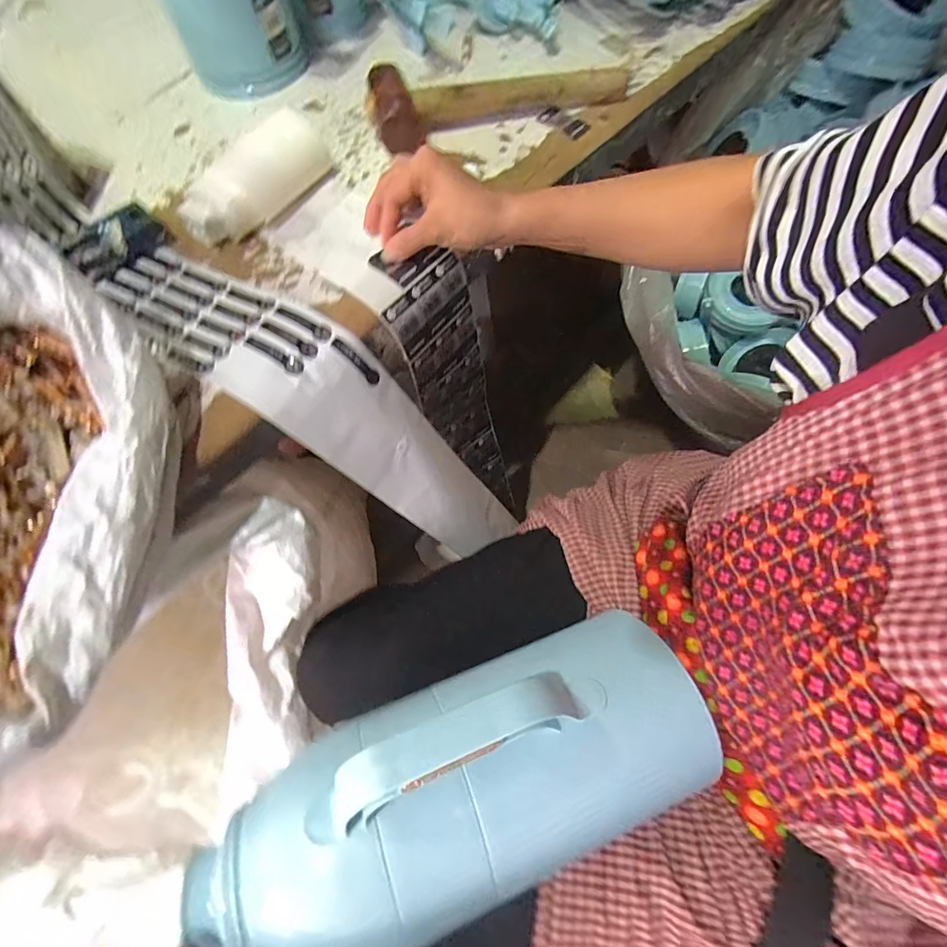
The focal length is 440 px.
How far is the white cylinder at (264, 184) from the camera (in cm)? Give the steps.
Opposite edges: (192, 235), (318, 128)
Real size ≈ 15.9 cm
Size in the image = √((318 - 192)² + (235 - 128)²) = 165 px
Depth = focal length · real size / size in the image = 440 · 15.9 / 165 = 42.4 cm
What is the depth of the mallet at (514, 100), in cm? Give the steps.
Opposite edges: (366, 95), (626, 95)
Real size ≈ 28.3 cm
Size in the image = 626 - 366 = 260 px
Depth = focal length · real size / size in the image = 440 · 28.3 / 260 = 47.9 cm
